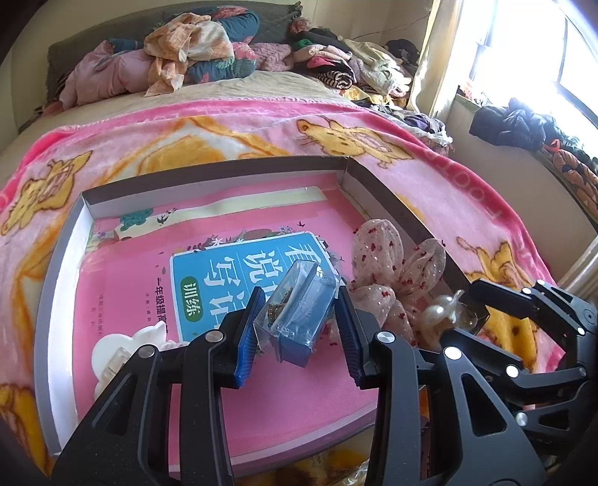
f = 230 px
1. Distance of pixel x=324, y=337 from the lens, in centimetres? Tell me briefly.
13.8cm.
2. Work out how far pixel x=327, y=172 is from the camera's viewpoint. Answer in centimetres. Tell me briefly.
Somewhere near 25.6cm.
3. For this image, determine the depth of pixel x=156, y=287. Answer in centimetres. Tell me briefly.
About 14.0cm.
